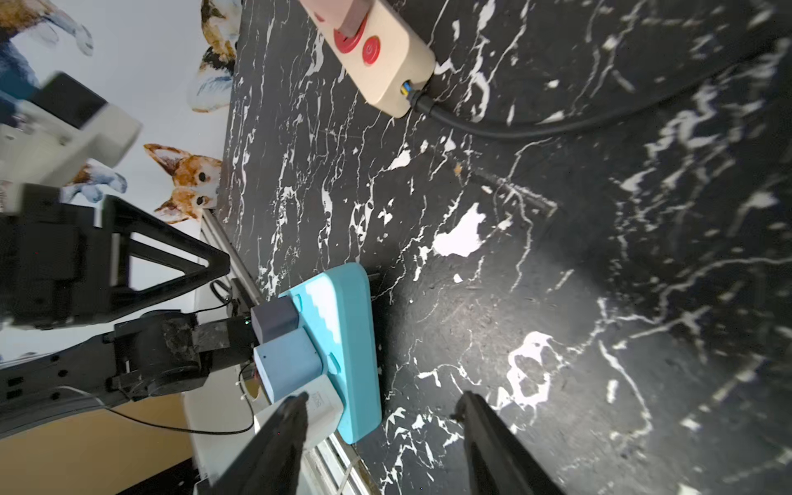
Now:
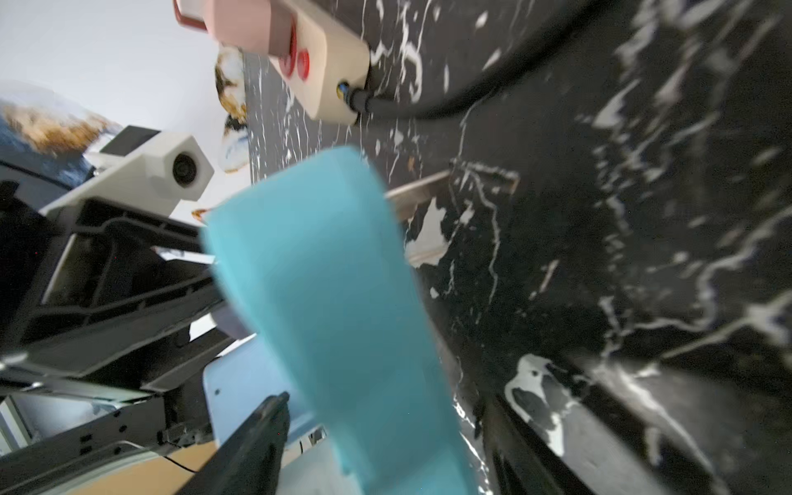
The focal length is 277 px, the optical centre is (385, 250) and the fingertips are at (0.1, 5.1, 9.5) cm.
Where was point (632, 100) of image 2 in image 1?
[648, 179]
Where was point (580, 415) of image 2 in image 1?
[566, 373]
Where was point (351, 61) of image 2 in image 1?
[422, 66]
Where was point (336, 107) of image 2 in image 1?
[395, 100]
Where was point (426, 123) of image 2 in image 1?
[482, 142]
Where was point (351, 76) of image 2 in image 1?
[416, 78]
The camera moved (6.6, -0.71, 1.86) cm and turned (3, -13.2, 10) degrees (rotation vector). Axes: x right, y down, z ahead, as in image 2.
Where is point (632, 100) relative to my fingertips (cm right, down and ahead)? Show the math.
Match in image 1: (648, 179)
Lens distortion: small
Without the rotation = (648, 179) rotated by (-3, 13.2, -10) degrees = (776, 112)
Parallax in x = 776 - 632 = 144 px
Pixels from centre = 776 - 385 = 391 px
Depth = (focal length · move right - pixels from centre · move ahead) / parallax = (277 · 6.6 - 391 · 1.86) / 144 = (1828.2 - 727.26) / 144 = 1100.94 / 144 = 7.6 cm
Right of the camera ≈ 6.8 cm
Down from the camera ≈ -3.9 cm
Offset = (right, down, depth) - fingertips = (6.8, -3.9, 7.6) - (0.1, 5.1, 9.5) = (6.7, -9.0, -1.9) cm
Between the fingers? no
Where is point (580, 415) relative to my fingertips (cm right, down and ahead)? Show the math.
Match in image 1: (566, 373)
Lens distortion: small
Without the rotation = (566, 373) rotated by (-3, 13.2, -10) degrees = (710, 373)
Parallax in x = 710 - 580 = 130 px
Pixels from centre = 710 - 385 = 325 px
Depth = (focal length · move right - pixels from centre · move ahead) / parallax = (277 · 6.6 - 325 · 1.86) / 130 = (1828.2 - 604.5) / 130 = 1223.7 / 130 = 9.4 cm
Right of the camera ≈ 6.7 cm
Down from the camera ≈ 5.2 cm
Offset = (right, down, depth) - fingertips = (6.7, 5.2, 9.4) - (0.1, 5.1, 9.5) = (6.6, 0.1, -0.1) cm
Between the fingers? no
